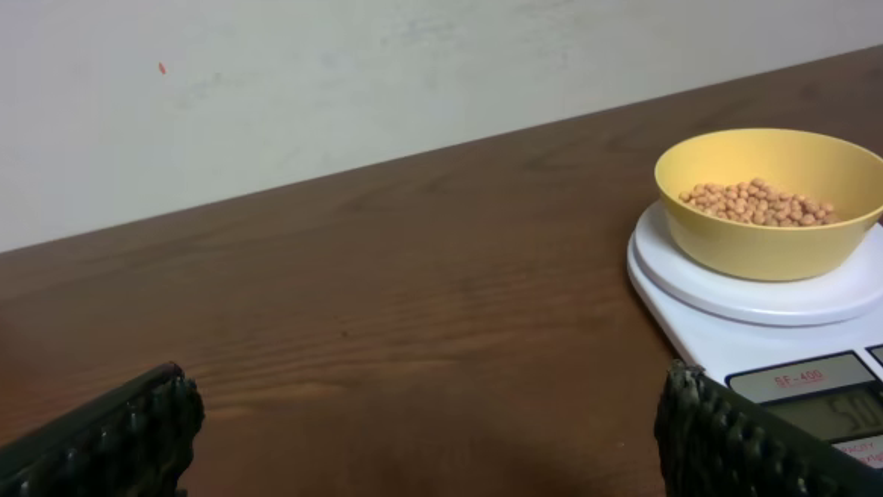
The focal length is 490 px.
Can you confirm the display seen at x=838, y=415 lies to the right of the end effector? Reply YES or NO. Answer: YES
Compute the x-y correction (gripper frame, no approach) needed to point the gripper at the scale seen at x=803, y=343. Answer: Right 7.8in and down 3.8in
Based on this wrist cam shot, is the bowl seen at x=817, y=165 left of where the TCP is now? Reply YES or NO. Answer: NO
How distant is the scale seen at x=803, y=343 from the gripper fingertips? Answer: 10.2in
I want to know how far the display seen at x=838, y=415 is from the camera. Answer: 9.0in
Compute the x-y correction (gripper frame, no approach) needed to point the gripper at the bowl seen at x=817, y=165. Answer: Right 9.4in and down 1.1in
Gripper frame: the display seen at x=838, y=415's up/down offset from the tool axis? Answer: Down 4.3in
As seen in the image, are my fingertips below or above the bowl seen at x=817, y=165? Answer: Below
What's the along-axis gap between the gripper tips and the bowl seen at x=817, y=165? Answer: 8.6in
